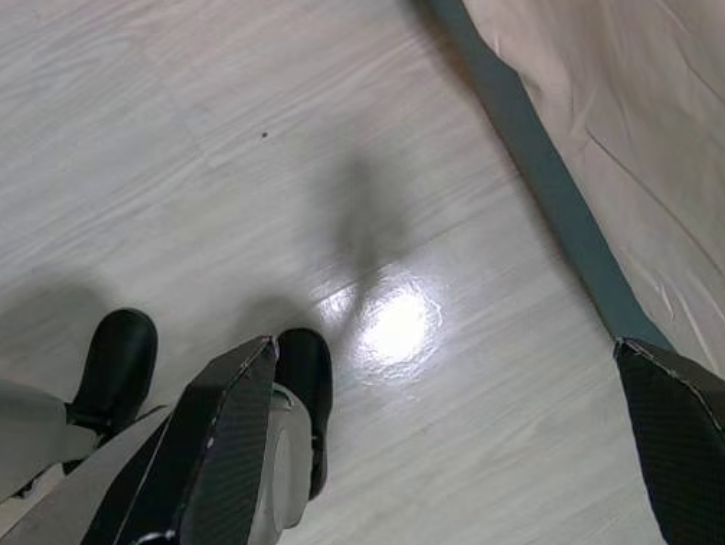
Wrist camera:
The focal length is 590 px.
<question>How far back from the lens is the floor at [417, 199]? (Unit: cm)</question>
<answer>64.1</answer>
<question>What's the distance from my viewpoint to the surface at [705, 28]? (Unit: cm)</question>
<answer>24.1</answer>
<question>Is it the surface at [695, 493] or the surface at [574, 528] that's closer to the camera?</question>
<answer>surface at [695, 493]</answer>
